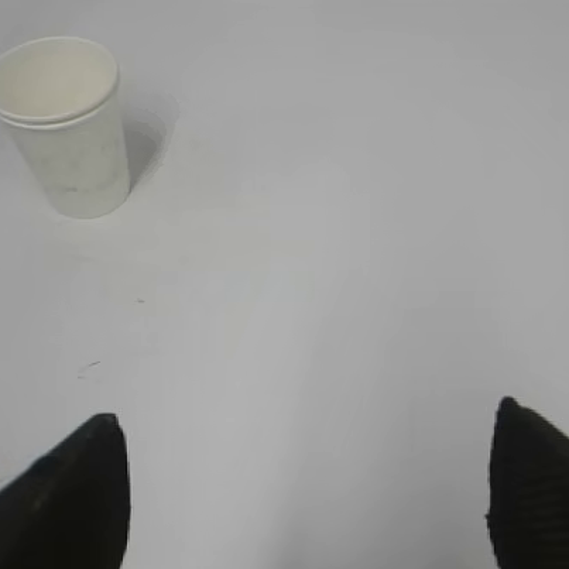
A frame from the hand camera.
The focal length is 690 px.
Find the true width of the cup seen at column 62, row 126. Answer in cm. Looks like 6.4 centimetres.
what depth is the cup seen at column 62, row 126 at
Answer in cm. It's about 37.4 centimetres away.
